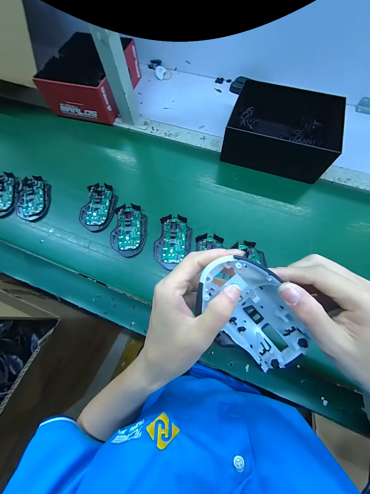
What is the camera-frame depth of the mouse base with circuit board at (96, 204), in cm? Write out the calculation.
Edges: (105, 183), (91, 231)
True size parallel to the image plane ≈ 11.3 cm
Apparent size = sqrt((105 - 91)^2 + (231 - 183)^2) = 50 px
Focal length ≈ 180 px
Depth = focal length * true size / apparent size = 180 * 11.3 / 50 = 40.7 cm
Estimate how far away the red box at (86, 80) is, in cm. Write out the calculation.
Edges: (32, 78), (140, 78)
True size parallel to the image plane ≈ 30.5 cm
Apparent size = 140 - 32 = 108 px
Depth = focal length * true size / apparent size = 180 * 30.5 / 108 = 50.8 cm
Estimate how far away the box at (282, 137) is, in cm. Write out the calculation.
Edges: (226, 124), (342, 146)
True size parallel to the image plane ≈ 28.1 cm
Apparent size = sqrt((342 - 226)^2 + (146 - 124)^2) = 118 px
Depth = focal length * true size / apparent size = 180 * 28.1 / 118 = 42.9 cm
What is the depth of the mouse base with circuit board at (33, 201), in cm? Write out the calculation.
Edges: (33, 175), (33, 222)
True size parallel to the image plane ≈ 10.7 cm
Apparent size = 222 - 175 = 47 px
Depth = focal length * true size / apparent size = 180 * 10.7 / 47 = 41.0 cm
